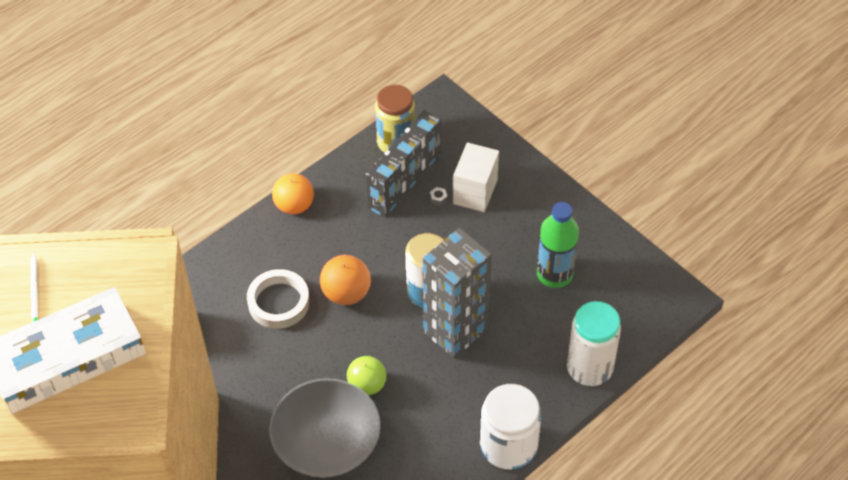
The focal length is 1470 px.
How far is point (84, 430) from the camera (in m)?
1.755
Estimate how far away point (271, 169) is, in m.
3.706
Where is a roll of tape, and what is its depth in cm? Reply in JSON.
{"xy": [278, 279], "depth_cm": 238.8}
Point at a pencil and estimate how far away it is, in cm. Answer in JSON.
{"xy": [34, 288], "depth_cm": 186.5}
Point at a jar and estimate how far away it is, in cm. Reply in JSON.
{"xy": [593, 343], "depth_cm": 218.1}
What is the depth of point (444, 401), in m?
2.268
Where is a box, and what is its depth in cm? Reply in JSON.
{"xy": [404, 163], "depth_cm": 243.2}
